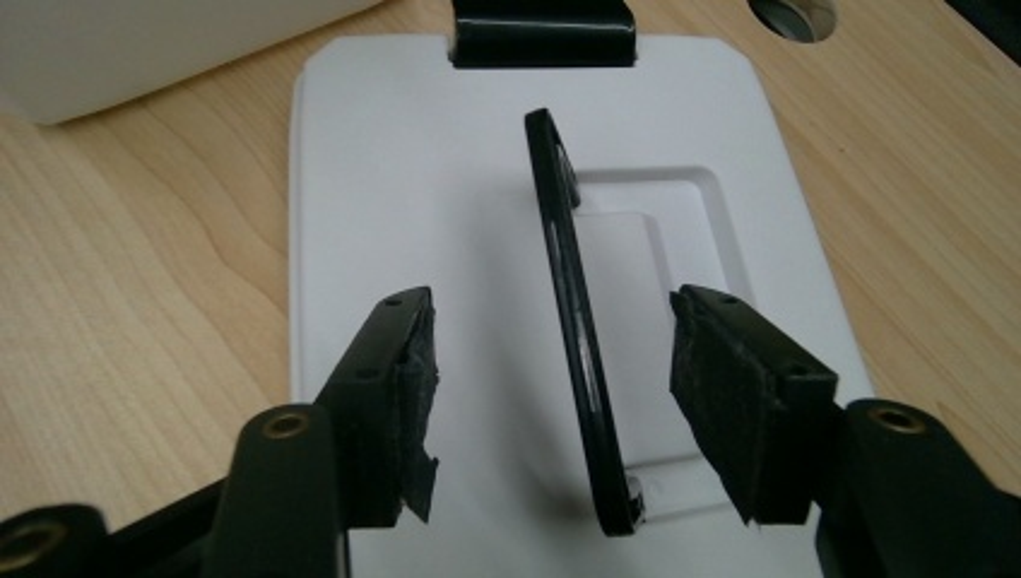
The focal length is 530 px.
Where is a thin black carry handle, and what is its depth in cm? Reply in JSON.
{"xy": [617, 506], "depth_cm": 10.8}
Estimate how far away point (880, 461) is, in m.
0.061
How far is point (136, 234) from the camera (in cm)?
17.5
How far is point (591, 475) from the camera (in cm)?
11.1
